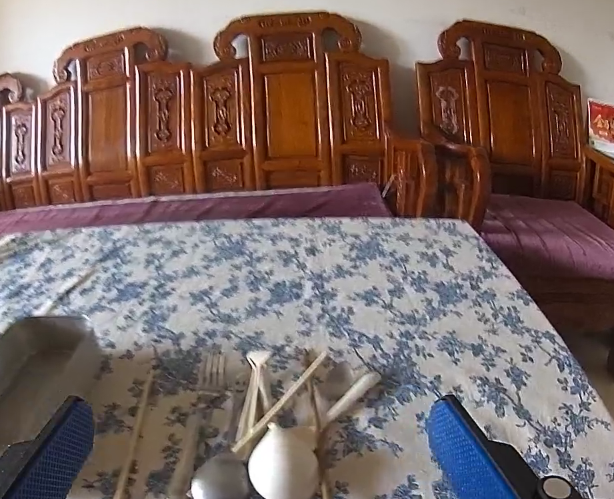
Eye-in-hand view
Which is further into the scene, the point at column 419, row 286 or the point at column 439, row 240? the point at column 439, row 240
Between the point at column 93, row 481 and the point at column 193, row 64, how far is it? approx. 1437mm
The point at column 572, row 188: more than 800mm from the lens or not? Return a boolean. true
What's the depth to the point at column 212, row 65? approx. 1365mm
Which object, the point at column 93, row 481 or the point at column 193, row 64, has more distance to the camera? the point at column 193, row 64
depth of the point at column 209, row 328 approx. 481mm
